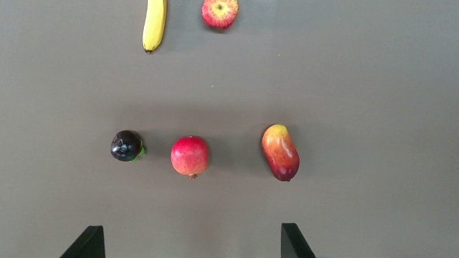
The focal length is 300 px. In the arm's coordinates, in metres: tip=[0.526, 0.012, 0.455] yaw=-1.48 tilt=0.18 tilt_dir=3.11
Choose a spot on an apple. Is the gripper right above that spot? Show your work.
Apple: at (220, 10)
Spot straight below the gripper: (213, 87)
Gap right in the picture ≈ 0.016 m
Gap up in the picture ≈ 0.145 m
Picture right, in the arm's axes = (cos(yaw), sin(yaw)) = (cos(-1.48), sin(-1.48)) = (0.091, -0.996)
Picture up, in the arm's axes = (-sin(yaw), cos(yaw)) = (0.996, 0.091)
Move = gap right * picture right + gap up * picture up = 0.016 * (0.091, -0.996) + 0.145 * (0.996, 0.091) = (0.146, -0.003) m
Target = tip + move = (0.526, 0.012) + (0.146, -0.003) = (0.672, 0.009) m
Length of the move = sqrt(0.146^2 + (-0.003)^2) = 0.146 m
Lined up (within 0.02 m)? 0.146 >= 0.02, so no
